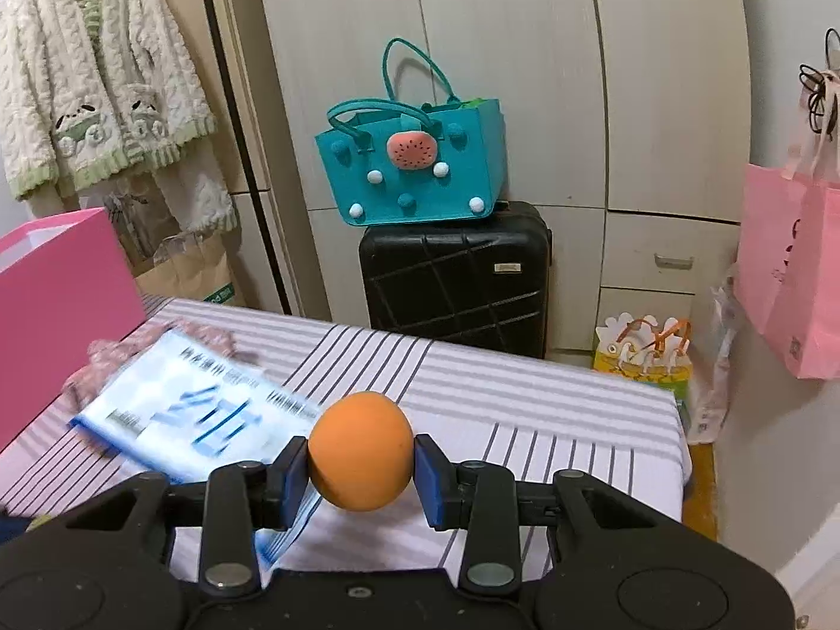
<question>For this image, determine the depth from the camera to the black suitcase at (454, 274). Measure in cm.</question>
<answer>Around 77.4cm</answer>
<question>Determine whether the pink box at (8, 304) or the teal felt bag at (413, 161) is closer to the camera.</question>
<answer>The pink box</answer>
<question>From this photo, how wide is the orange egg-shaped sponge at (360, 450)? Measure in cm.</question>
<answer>Around 3.3cm</answer>
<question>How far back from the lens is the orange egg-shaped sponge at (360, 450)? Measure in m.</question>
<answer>Around 0.130m</answer>
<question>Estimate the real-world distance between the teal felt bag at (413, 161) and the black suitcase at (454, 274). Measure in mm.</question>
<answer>Around 214mm</answer>
